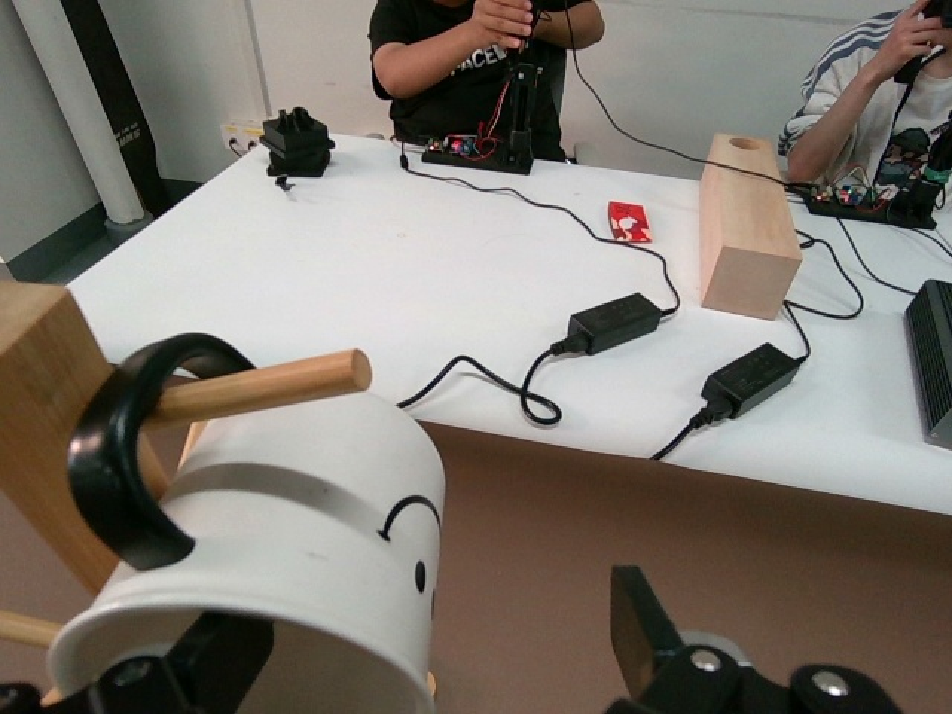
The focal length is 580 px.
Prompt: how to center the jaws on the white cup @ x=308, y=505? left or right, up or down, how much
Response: left by 3.3 cm, up by 2.8 cm

